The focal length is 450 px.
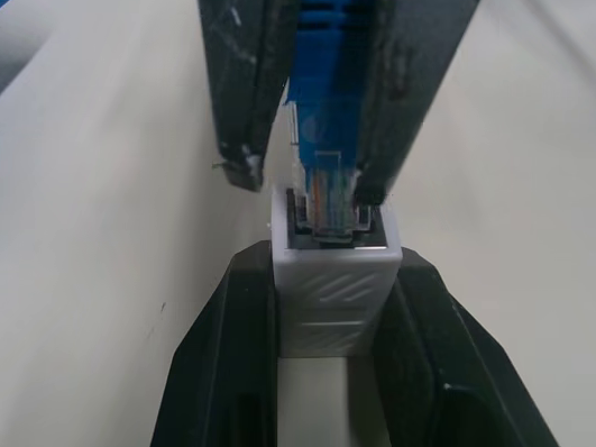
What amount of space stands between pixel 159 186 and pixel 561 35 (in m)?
0.177

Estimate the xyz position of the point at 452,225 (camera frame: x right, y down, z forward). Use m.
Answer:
(0.041, 0.000, 0.120)

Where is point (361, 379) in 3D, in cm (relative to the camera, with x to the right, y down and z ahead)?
(1.3, 3.2, 9.2)

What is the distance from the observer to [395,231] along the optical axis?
0.071m

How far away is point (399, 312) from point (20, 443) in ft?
0.258

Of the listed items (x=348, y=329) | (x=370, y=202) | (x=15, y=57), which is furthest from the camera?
(x=15, y=57)

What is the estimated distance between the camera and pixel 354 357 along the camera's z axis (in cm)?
9.3

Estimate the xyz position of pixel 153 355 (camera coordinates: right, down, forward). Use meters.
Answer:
(-0.032, 0.029, 0.097)

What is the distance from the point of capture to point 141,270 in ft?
0.361

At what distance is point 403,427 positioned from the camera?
6.9 centimetres

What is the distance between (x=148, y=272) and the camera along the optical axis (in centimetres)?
11.0

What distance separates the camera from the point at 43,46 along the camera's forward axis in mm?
172

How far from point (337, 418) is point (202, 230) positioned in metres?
0.058

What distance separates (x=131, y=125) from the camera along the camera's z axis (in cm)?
14.6

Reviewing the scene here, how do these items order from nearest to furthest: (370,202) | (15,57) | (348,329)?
1. (370,202)
2. (348,329)
3. (15,57)

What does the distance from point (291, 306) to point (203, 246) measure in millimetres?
46

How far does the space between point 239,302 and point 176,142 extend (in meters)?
0.088

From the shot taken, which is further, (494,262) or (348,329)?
(494,262)

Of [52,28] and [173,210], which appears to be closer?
[173,210]

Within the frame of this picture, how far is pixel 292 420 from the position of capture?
0.288 feet

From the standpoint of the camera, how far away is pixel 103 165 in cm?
13.3

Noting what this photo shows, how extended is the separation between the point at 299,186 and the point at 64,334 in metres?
0.068
